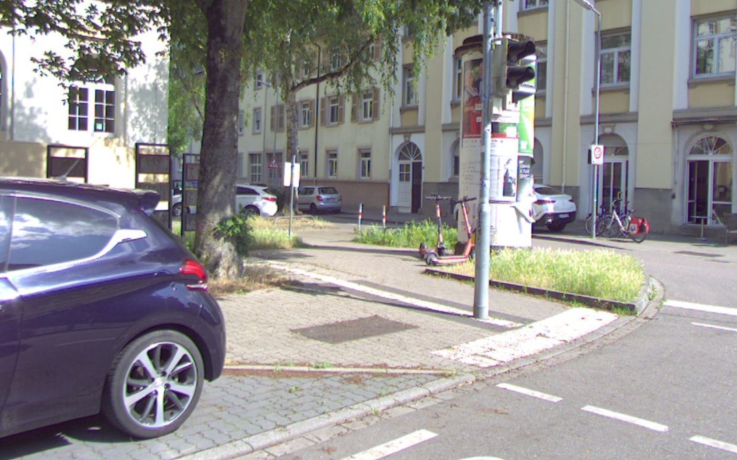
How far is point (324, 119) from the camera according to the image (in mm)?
40732

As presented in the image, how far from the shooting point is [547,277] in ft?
32.1

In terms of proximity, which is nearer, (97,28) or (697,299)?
(697,299)

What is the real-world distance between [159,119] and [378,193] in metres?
17.4

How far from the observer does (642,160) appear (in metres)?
25.2

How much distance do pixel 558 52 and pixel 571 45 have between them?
25.4 inches

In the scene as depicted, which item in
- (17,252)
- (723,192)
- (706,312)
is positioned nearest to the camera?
(17,252)

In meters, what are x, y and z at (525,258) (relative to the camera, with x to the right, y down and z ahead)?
(2.48, 0.42, 10.98)

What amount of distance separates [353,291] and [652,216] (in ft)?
62.8

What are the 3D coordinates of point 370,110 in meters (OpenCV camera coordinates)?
(0.08, -6.40, 37.37)

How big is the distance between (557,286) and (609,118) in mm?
18310

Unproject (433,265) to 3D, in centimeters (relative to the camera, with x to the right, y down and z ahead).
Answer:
(108, 55, 1158)

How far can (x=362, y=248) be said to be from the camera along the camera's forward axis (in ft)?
49.7

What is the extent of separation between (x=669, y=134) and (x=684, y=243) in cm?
516

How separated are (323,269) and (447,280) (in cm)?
190

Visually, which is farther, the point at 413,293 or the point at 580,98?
the point at 580,98

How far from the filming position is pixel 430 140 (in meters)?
32.8

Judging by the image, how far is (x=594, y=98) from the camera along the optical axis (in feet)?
87.2

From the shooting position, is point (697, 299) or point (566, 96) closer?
point (697, 299)

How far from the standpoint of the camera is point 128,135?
65.7 feet

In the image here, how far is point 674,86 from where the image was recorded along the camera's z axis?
79.4 ft

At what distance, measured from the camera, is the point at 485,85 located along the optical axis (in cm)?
760

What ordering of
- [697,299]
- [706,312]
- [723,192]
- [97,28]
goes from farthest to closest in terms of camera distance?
[723,192], [97,28], [697,299], [706,312]
